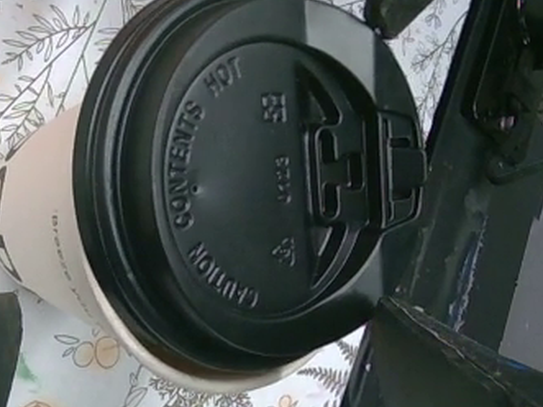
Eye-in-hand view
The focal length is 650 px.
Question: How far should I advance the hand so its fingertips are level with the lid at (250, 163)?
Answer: 10 millimetres

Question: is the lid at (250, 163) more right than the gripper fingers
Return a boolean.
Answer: True

